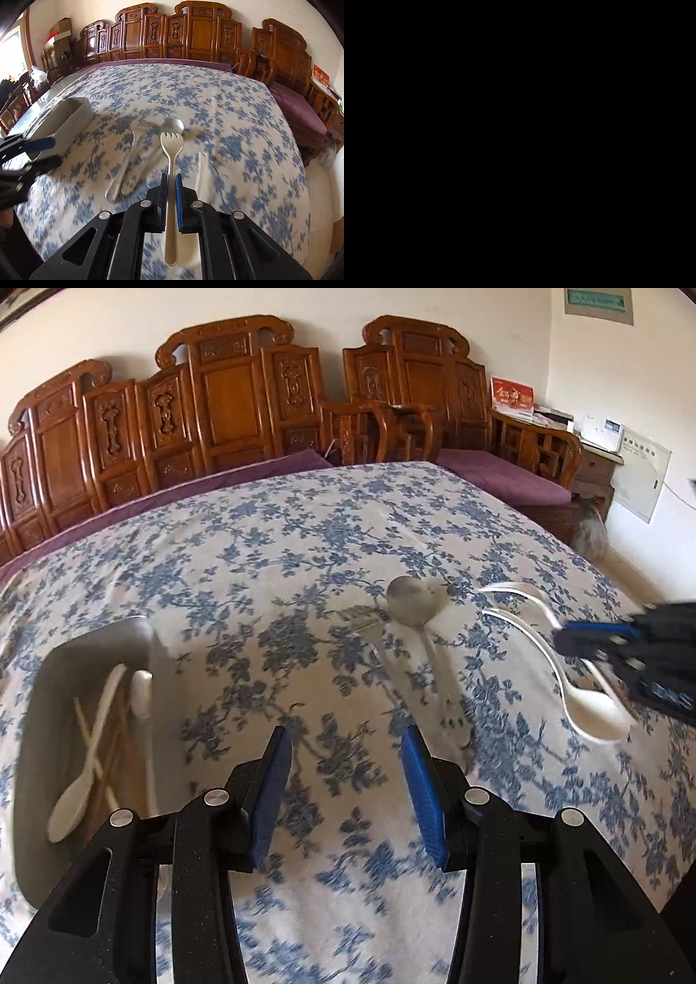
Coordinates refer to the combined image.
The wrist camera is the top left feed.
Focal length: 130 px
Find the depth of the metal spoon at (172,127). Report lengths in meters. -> 0.26 meters
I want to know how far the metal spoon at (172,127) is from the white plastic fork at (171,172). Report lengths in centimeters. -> 14 centimeters
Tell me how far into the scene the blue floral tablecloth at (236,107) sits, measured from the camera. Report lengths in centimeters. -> 31 centimeters
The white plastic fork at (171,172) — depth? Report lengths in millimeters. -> 133 millimeters
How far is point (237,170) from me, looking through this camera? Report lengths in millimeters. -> 197 millimeters
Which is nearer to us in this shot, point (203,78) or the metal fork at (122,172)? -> The metal fork at (122,172)
